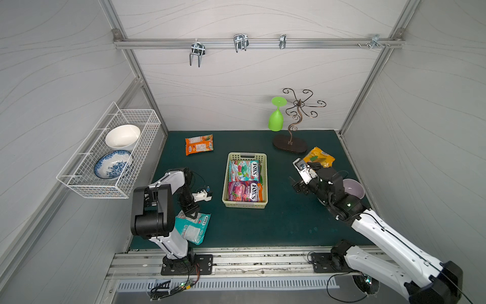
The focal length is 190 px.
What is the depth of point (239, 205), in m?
0.886
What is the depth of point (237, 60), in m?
0.916
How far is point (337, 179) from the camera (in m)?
0.547
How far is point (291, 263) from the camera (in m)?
0.768
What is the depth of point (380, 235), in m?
0.475
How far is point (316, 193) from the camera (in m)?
0.636
